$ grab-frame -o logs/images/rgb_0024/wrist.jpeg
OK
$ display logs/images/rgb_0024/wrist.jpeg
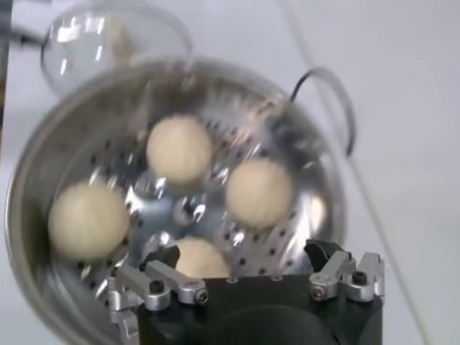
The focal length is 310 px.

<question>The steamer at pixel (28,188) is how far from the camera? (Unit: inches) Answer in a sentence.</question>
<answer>The depth is 11 in.</answer>
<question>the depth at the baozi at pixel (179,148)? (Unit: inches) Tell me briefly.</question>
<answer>Roughly 13 in from the viewpoint.</answer>
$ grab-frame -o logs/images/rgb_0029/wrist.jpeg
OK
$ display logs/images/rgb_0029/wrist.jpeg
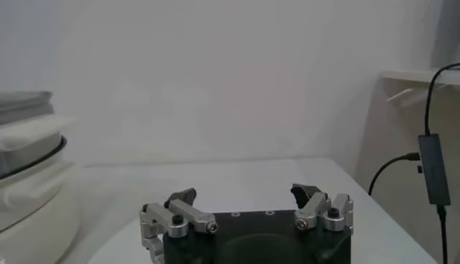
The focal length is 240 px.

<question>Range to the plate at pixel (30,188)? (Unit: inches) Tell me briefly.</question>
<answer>10 in from the camera.</answer>
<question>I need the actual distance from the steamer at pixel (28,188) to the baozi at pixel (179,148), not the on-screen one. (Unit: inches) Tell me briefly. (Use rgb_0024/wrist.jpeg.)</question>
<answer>Estimated: 6 in.</answer>
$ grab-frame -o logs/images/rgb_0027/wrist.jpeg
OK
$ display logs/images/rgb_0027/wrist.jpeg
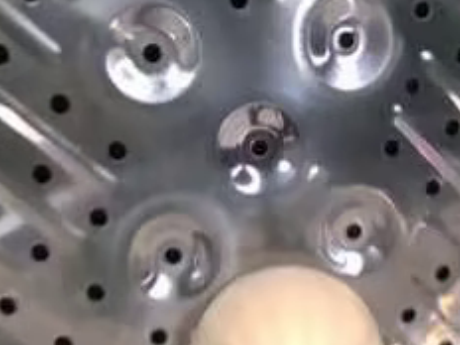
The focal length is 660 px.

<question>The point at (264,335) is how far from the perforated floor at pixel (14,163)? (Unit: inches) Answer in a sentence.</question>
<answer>They're about 4 in apart.</answer>
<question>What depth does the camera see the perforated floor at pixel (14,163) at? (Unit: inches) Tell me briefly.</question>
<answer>Roughly 9 in from the viewpoint.</answer>
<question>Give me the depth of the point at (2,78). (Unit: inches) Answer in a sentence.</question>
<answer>The camera is 9 in from the point at (2,78).</answer>
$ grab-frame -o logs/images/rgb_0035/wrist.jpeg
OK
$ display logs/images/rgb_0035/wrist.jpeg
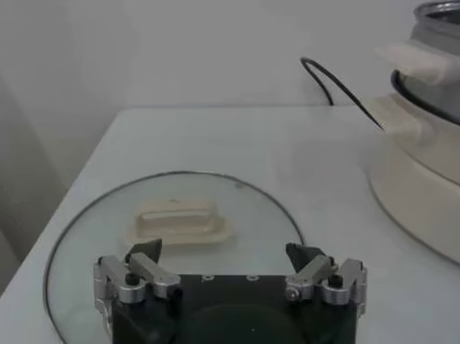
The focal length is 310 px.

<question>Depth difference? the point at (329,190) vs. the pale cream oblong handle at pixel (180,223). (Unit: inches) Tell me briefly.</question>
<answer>5 in farther.</answer>
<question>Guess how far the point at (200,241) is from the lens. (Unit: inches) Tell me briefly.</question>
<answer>Maybe 12 in.</answer>
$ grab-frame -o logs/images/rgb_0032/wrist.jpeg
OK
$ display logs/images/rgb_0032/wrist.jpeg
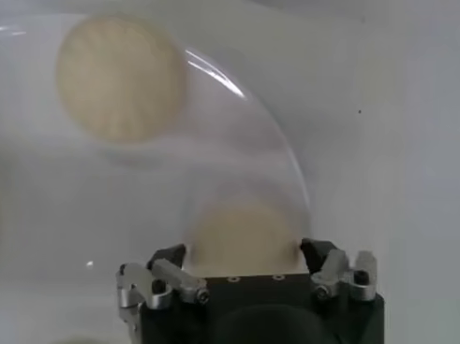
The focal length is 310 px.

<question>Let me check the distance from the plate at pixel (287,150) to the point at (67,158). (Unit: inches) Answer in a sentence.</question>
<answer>It comes to 6 in.</answer>
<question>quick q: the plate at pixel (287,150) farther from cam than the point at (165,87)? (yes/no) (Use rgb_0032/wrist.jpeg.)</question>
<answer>yes</answer>
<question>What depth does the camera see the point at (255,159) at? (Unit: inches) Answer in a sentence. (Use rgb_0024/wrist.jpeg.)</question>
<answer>The depth is 15 in.</answer>
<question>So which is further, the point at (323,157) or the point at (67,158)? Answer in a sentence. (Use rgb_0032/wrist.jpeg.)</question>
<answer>The point at (323,157) is farther.</answer>
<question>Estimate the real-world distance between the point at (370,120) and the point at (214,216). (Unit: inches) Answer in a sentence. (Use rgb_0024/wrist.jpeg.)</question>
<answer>I get 17 in.</answer>
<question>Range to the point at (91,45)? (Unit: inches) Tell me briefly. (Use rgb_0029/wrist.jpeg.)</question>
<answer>Depth: 21 in.</answer>
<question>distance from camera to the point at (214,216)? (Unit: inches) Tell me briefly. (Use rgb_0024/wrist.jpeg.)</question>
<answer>Looks like 14 in.</answer>
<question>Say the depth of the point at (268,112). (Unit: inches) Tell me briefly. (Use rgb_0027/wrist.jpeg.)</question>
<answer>Looks like 10 in.</answer>
